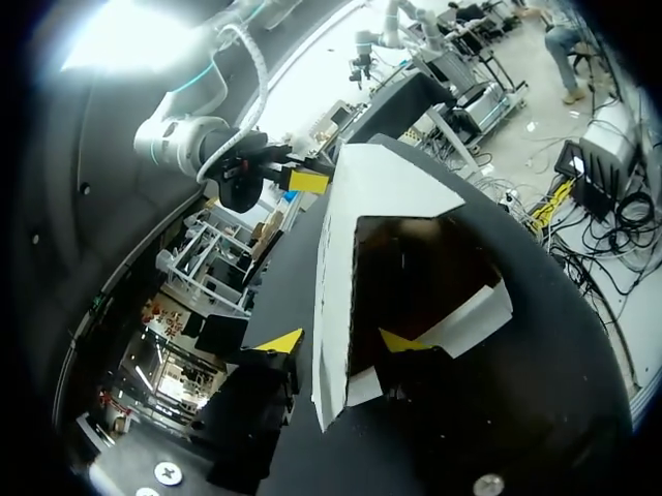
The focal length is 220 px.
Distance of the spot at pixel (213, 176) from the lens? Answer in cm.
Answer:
24.5
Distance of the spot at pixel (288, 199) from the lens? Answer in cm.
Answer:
202.5
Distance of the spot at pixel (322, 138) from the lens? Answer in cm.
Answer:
407.2
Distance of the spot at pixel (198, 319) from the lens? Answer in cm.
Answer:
167.2
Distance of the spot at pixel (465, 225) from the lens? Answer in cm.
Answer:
16.4
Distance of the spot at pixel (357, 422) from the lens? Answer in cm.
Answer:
14.2
